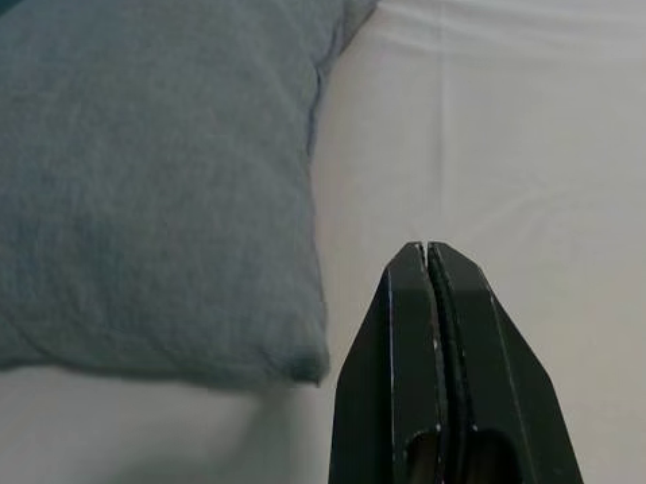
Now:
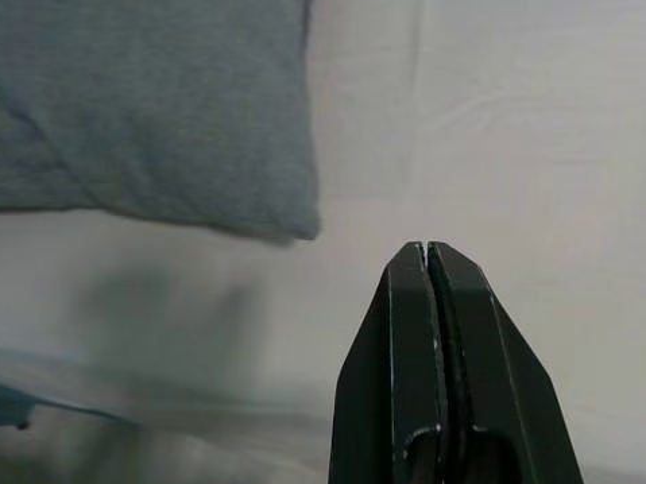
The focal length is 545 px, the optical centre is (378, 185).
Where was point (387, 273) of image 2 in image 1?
on the gripper
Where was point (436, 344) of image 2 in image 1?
on the gripper
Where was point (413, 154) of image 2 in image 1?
hidden
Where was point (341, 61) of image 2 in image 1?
[354, 175]
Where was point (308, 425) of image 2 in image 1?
out of view
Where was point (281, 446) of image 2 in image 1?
out of view
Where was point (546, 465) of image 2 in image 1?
on the gripper
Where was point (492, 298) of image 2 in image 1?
on the gripper
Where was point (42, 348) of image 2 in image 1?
out of view
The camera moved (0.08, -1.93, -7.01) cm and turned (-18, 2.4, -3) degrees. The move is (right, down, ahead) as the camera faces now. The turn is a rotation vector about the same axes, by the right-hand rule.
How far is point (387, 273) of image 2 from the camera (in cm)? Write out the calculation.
Same point in image 1: it moves with the camera, so can't triangulate
Depth: about 9.0 cm
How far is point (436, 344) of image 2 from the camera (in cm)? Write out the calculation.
Same point in image 1: it moves with the camera, so can't triangulate
Depth: about 7.5 cm
